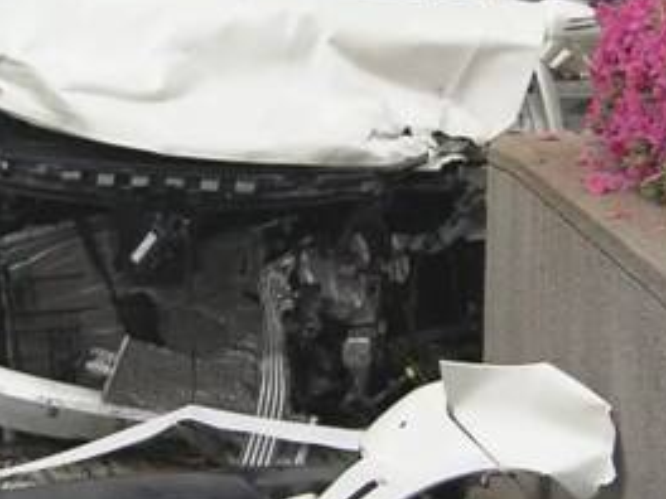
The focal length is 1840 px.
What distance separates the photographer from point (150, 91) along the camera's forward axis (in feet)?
15.7

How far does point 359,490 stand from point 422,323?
4.44 feet

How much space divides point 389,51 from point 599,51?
2.75 ft

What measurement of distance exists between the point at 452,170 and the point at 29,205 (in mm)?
1174

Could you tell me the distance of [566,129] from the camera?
5.57 meters

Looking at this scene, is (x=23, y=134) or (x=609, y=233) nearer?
(x=609, y=233)

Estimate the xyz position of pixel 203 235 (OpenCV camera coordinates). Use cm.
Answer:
(-35, -4, 492)

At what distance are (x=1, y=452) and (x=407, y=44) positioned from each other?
161cm

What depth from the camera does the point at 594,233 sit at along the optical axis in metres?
3.87

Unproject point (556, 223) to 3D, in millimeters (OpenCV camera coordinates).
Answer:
(495, -60, 4122)

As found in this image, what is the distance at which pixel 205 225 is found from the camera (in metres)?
4.91

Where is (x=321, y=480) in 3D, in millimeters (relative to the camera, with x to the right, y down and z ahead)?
(-29, 573, 4595)

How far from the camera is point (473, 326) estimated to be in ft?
17.2

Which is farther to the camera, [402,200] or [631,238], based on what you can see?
[402,200]

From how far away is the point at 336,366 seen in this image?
200 inches

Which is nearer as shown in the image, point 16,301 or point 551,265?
point 551,265

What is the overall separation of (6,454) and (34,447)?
8cm

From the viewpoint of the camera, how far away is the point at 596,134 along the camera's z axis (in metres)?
4.42

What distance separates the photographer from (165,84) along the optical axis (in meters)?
4.82

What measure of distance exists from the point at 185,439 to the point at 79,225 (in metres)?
0.65

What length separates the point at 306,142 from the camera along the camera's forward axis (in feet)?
15.3
